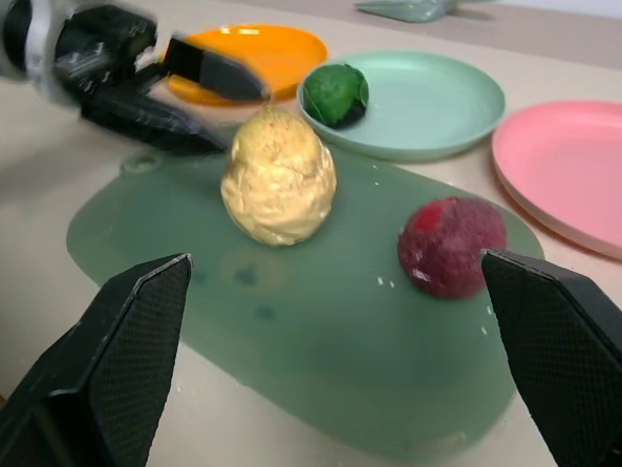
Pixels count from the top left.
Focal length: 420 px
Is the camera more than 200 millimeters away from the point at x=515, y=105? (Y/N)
Y
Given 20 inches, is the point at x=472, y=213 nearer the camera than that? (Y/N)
Y
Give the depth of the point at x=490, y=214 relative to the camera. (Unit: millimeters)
Roughly 229 millimeters.
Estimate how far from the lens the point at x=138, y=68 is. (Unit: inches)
About 10.3 inches.
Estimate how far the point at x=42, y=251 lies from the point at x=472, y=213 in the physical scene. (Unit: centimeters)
About 28.5 centimeters.
